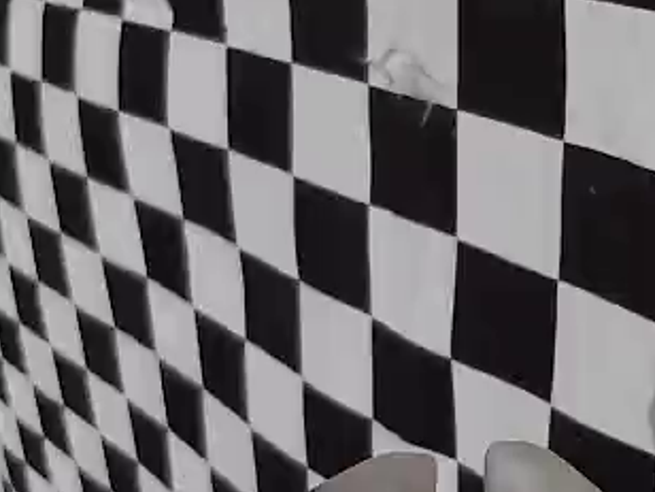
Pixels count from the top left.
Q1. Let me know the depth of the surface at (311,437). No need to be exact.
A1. 0.22 m

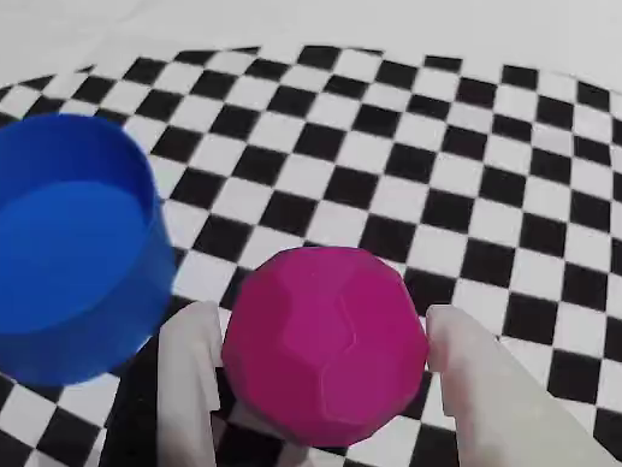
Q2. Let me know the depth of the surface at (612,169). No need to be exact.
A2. 0.28 m

